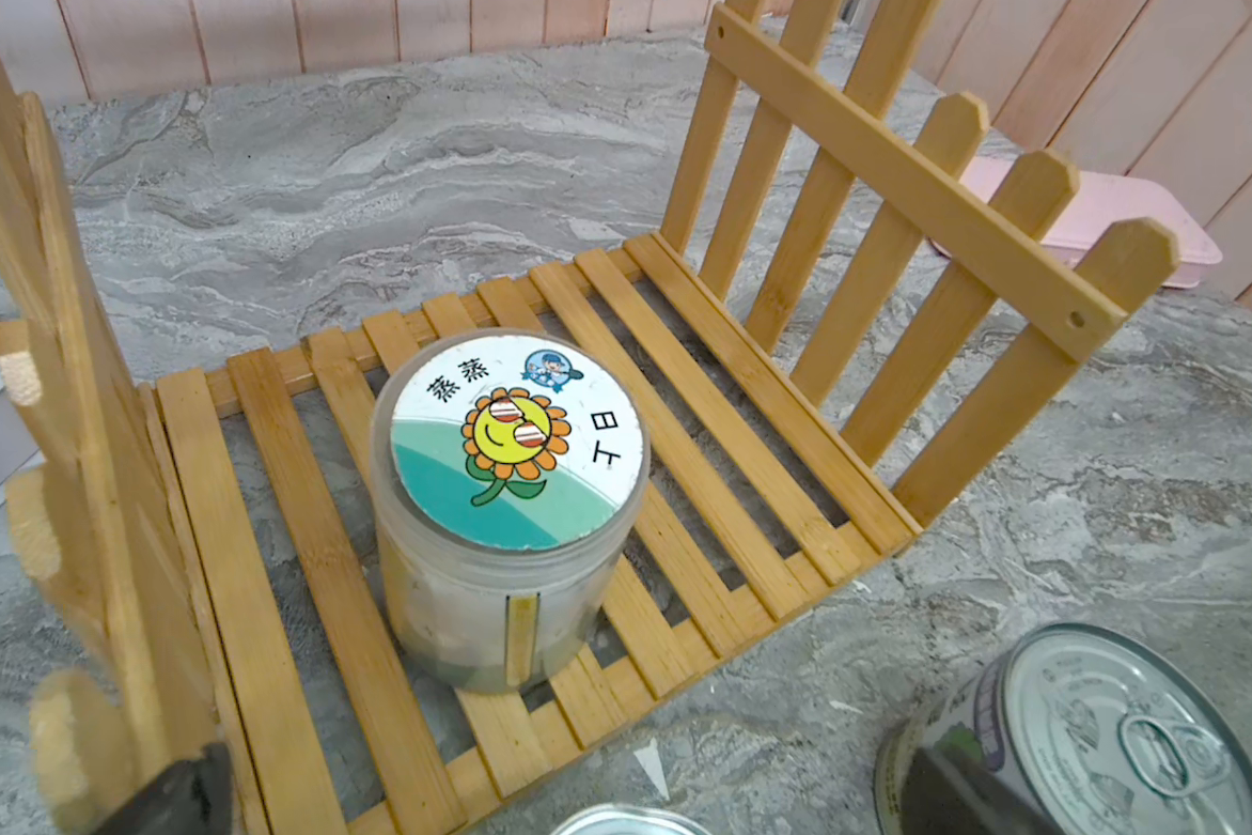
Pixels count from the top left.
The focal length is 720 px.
The span of the sunflower-lidded jar from edge to edge is 71 millimetres.
The true length of the sunflower-lidded jar, not its pixel size, is 109 millimetres.
Of the two, the pink tray and the sunflower-lidded jar, the one nearest the camera is the sunflower-lidded jar.
From the lens, the white-labelled tin seen at (1079, 718) is about 208 millimetres away.
